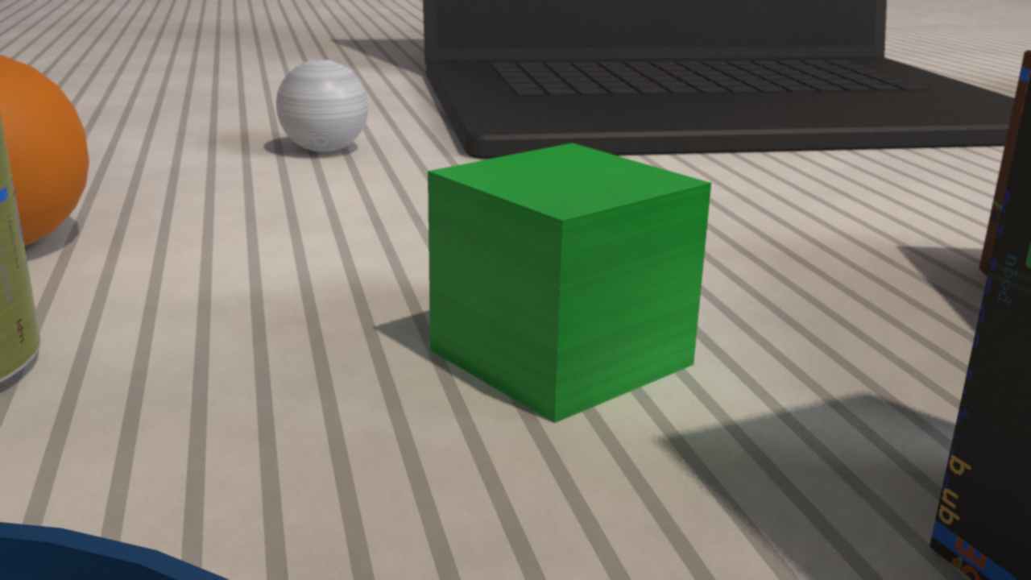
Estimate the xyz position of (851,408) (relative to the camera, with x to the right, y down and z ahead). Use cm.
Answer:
(8.8, 3.1, 26.0)

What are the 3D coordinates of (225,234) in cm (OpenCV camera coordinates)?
(-11.1, -2.1, 37.9)

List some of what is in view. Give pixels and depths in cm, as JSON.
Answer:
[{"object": "ball", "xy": [321, 105], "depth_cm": 46.9}]

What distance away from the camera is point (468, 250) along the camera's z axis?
261 mm

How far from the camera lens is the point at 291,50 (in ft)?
2.62

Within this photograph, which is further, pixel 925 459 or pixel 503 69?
pixel 503 69

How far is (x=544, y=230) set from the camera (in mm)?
235

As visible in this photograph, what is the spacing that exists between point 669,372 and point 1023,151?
4.84 inches

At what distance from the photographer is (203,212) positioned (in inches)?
15.86

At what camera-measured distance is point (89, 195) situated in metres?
0.42

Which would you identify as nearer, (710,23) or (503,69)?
(503,69)

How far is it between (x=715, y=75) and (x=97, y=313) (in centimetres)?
46.1

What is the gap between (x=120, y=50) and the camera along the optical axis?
2.559 ft

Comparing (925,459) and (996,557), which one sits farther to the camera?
(925,459)

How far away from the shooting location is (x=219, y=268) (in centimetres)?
34.5

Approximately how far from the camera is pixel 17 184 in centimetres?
32.4

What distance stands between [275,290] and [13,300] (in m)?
0.09

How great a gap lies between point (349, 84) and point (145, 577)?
0.38 m
